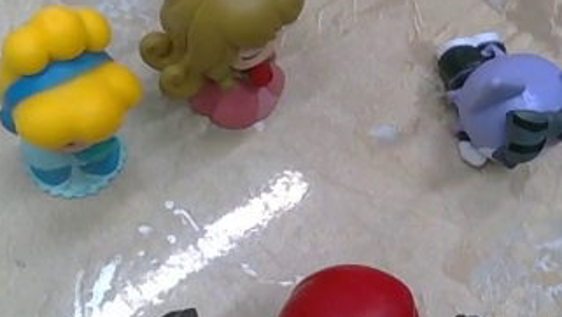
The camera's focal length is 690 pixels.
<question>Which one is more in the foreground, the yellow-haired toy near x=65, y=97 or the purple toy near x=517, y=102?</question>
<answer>The yellow-haired toy.</answer>
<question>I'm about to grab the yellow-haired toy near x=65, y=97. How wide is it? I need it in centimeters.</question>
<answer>2.9 cm.</answer>
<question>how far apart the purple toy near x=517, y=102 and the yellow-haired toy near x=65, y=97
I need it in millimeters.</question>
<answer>120 mm.</answer>
